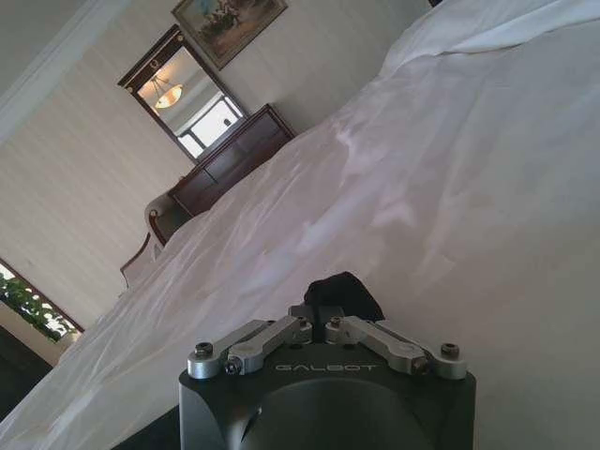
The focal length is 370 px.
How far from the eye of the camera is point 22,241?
379.2 cm

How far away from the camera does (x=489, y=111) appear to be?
11.80 inches

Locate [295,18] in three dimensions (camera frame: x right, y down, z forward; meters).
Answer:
(-0.001, -1.805, 3.128)

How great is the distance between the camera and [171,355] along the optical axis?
0.369 meters

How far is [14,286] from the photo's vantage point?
4.830 metres

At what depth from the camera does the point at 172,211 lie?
3196 millimetres

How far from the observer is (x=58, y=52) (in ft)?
10.427

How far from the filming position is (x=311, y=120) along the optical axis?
133.75 inches

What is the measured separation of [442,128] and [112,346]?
0.651 m

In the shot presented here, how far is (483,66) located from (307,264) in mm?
327

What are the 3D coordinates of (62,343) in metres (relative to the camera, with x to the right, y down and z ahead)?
(-3.135, 1.545, 4.893)

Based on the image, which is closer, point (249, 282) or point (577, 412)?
point (577, 412)

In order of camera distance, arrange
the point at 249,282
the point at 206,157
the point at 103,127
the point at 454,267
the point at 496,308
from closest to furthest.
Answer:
1. the point at 496,308
2. the point at 454,267
3. the point at 249,282
4. the point at 206,157
5. the point at 103,127

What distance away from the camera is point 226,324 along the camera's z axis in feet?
1.156

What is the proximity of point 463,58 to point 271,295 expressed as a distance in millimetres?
447

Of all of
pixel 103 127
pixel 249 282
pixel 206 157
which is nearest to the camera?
pixel 249 282

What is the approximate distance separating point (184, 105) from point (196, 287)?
316.0 cm

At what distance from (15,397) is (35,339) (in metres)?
0.759

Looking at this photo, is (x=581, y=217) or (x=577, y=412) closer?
(x=577, y=412)

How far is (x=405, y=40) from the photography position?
1.045 meters

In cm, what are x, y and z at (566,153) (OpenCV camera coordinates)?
(14.8, -4.1, 20.0)

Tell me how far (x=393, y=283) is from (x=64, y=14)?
149.31 inches
